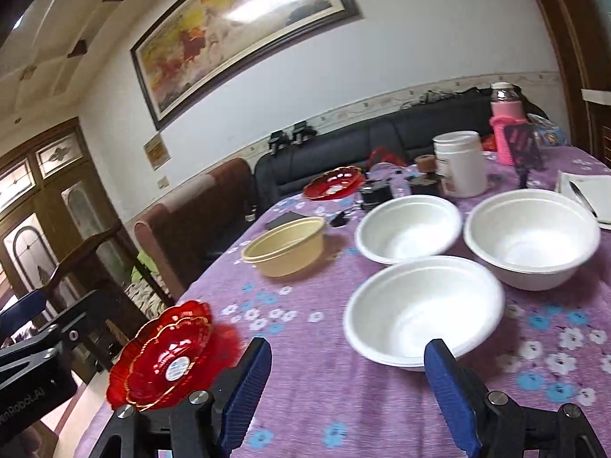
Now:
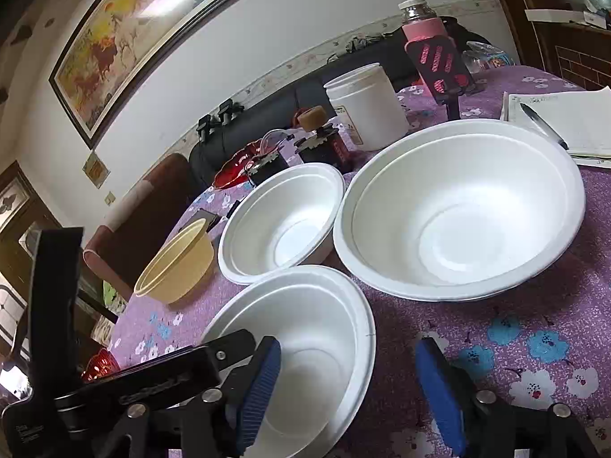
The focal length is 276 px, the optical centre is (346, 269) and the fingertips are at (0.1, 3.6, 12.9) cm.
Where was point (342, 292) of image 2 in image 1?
[476, 271]
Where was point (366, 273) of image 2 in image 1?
[494, 260]
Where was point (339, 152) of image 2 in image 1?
[441, 193]
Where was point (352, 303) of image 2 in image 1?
[485, 277]
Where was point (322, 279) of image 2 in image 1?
[459, 264]
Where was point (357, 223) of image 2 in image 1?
[477, 237]
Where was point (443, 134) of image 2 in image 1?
[524, 195]
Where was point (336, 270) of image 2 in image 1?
[468, 260]
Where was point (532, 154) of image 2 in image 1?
[575, 216]
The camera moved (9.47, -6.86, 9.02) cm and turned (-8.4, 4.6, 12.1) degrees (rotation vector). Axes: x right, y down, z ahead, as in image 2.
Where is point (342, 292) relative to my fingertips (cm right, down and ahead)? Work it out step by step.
Same point in image 1: (476, 271)
Lens distortion: too large to triangulate
Depth ≈ 14.4 cm
Right of the camera = (x - centre x) × depth / focal length = (342 - 346) × 14.4 / 276 = -0.2 cm
Down from the camera = (y - centre y) × depth / focal length = (292 - 269) × 14.4 / 276 = 1.2 cm
From the fingertips = (right, down, depth) - fingertips = (-0.2, 1.2, 14.4) - (0.1, 3.6, 12.9) = (-0.3, -2.4, 1.5) cm
Between the fingers? no
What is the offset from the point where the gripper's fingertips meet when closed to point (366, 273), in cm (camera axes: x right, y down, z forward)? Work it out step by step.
Same point in image 1: (494, 260)
Lens distortion: too large to triangulate
Depth ≈ 13.4 cm
Right of the camera = (x - centre x) × depth / focal length = (366 - 346) × 13.4 / 276 = 1.0 cm
Down from the camera = (y - centre y) × depth / focal length = (273 - 269) × 13.4 / 276 = 0.2 cm
From the fingertips = (right, down, depth) - fingertips = (1.0, 0.2, 13.4) - (0.1, 3.6, 12.9) = (0.9, -3.4, 0.5) cm
Between the fingers? no
